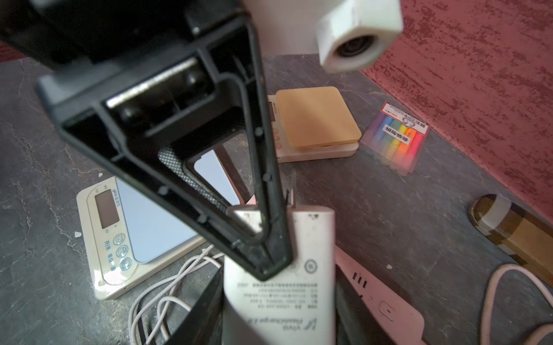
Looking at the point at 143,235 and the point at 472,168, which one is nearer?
the point at 143,235

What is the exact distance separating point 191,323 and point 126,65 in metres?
0.075

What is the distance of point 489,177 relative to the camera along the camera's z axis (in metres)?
0.349

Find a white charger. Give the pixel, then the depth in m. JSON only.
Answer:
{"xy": [299, 287], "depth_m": 0.077}

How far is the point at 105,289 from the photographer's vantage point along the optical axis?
201 mm

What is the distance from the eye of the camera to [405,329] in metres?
0.207

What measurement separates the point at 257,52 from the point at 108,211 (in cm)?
28.0

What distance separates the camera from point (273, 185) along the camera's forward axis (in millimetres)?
67

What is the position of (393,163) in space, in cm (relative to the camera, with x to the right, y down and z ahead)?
(20.5, -0.8, 33.0)

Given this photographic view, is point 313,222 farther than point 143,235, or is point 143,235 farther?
point 143,235

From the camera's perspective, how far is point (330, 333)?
3.03 inches

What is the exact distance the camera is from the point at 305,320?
7.6 centimetres

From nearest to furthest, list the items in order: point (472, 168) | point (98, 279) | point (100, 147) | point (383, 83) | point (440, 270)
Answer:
point (100, 147), point (98, 279), point (440, 270), point (472, 168), point (383, 83)

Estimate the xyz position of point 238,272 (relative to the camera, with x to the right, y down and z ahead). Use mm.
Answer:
(-14, 38, 77)

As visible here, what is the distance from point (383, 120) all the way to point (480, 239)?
0.227 meters

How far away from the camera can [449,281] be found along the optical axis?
256mm

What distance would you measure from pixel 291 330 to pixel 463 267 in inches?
12.80

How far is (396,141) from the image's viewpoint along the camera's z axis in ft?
1.147
